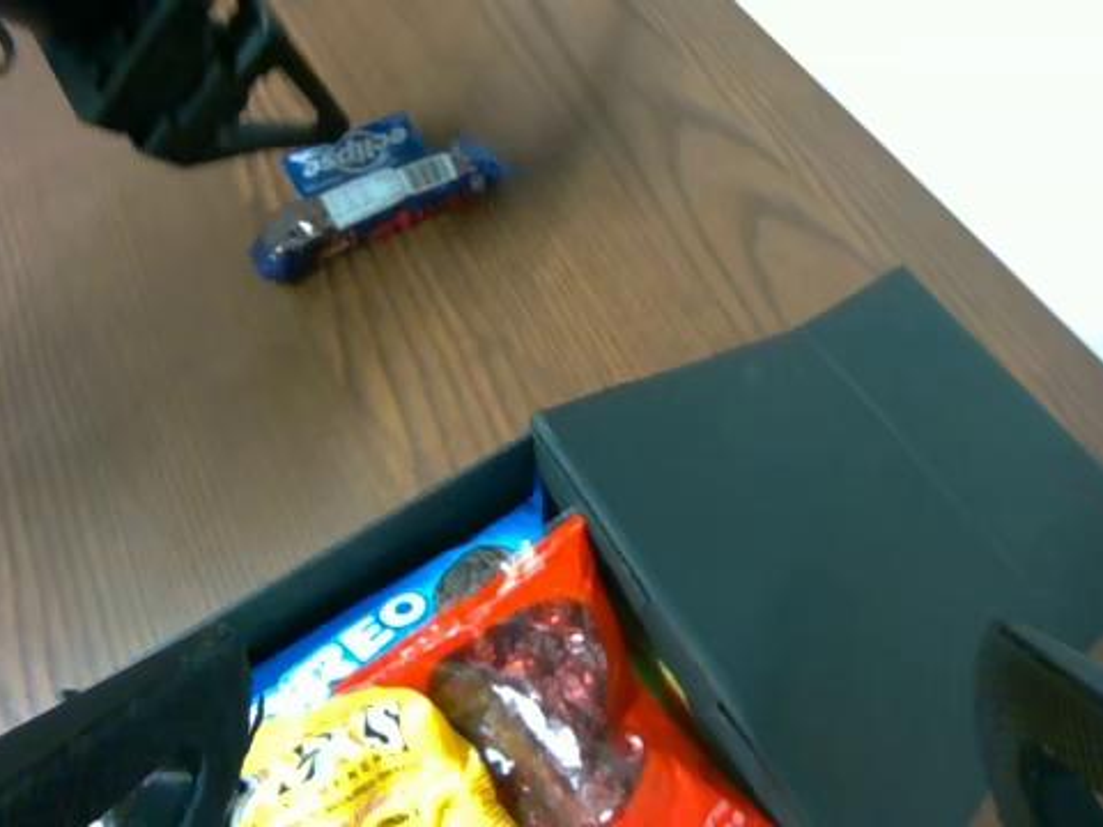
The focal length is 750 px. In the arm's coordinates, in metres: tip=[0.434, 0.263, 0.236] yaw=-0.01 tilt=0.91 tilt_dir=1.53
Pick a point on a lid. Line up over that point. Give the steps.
Lid: pixel (849, 504)
Spot straight below the gripper: (584, 758)
Gap right in the picture ≈ 0.117 m
Gap up in the picture ≈ 0.105 m
Picture right, in the arm's axes = (cos(yaw), sin(yaw)) = (cos(-0.01), sin(-0.01)) = (1.000, -0.010)
Picture up, in the arm's axes = (-sin(yaw), cos(yaw)) = (0.010, 1.000)
Move = gap right × picture right + gap up × picture up = 0.117 × (1.000, -0.010) + 0.105 × (0.010, 1.000) = (0.118, 0.104) m
Target = tip + move = (0.434, 0.263) + (0.118, 0.104) = (0.552, 0.367) m
Length of the move = √(0.118² + 0.104²) = 0.157 m
Lined up before moving (within 0.02 m)? 0.157 ≥ 0.02, so no
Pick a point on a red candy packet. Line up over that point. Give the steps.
Red candy packet: pixel (518, 662)
Spot straight below the gripper: (584, 758)
Gap right in the picture ≈ -0.024 m
Gap up in the picture ≈ 0.031 m
Picture right, in the arm's axes = (cos(yaw), sin(yaw)) = (cos(-0.01), sin(-0.01)) = (1.000, -0.010)
Picture up, in the arm's axes = (-sin(yaw), cos(yaw)) = (0.010, 1.000)
Move = gap right × picture right + gap up × picture up = -0.024 × (1.000, -0.010) + 0.031 × (0.010, 1.000) = (-0.024, 0.031) m
Target = tip + move = (0.434, 0.263) + (-0.024, 0.031) = (0.410, 0.294) m
Length of the move = √((-0.024)² + 0.031²) = 0.039 m
Lined up before moving (within 0.02 m)? 0.039 ≥ 0.02, so no
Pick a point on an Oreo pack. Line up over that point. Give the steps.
Oreo pack: pixel (297, 676)
Spot straight below the gripper: (584, 758)
Gap right in the picture ≈ -0.108 m
Gap up in the picture ≈ 0.028 m
Picture right, in the arm's axes = (cos(yaw), sin(yaw)) = (cos(-0.01), sin(-0.01)) = (1.000, -0.010)
Picture up, in the arm's axes = (-sin(yaw), cos(yaw)) = (0.010, 1.000)
Move = gap right × picture right + gap up × picture up = -0.108 × (1.000, -0.010) + 0.028 × (0.010, 1.000) = (-0.108, 0.029) m
Target = tip + move = (0.434, 0.263) + (-0.108, 0.029) = (0.326, 0.292) m
Length of the move = √((-0.108)² + 0.029²) = 0.112 m
Lined up before moving (within 0.02 m)? 0.112 ≥ 0.02, so no
